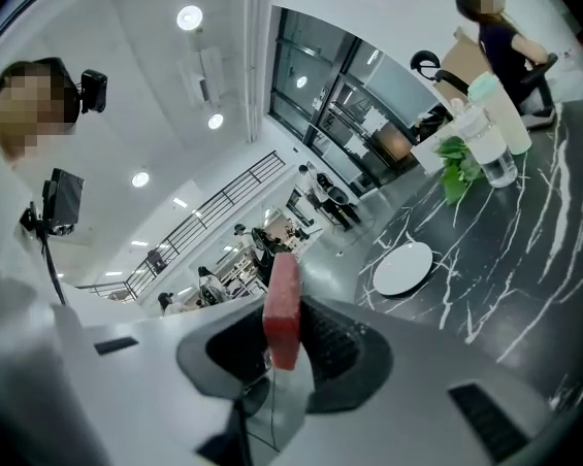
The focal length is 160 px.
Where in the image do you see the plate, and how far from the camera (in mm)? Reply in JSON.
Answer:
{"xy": [403, 266], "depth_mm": 308}

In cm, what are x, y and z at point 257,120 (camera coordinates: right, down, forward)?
(-119.4, -402.2, 466.3)

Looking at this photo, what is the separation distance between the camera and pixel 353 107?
2.662m

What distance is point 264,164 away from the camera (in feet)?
17.772

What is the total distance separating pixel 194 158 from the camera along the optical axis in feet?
15.472

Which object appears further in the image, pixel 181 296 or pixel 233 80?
pixel 181 296

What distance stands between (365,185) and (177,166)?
249.26 inches

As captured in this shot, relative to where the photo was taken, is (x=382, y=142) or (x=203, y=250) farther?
(x=203, y=250)

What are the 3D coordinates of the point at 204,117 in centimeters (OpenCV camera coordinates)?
(-277.0, -369.2, 379.4)

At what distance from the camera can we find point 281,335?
8.2 centimetres

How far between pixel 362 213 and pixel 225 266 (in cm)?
456.6

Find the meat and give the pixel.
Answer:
(283, 308)

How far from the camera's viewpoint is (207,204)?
192.12 inches

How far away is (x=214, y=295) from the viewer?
226.2 cm

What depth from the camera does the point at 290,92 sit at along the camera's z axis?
11.217 feet

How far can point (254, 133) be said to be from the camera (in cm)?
519.5

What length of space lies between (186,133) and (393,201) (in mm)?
6022

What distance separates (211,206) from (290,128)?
3.809 metres

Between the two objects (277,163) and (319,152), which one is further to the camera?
(277,163)
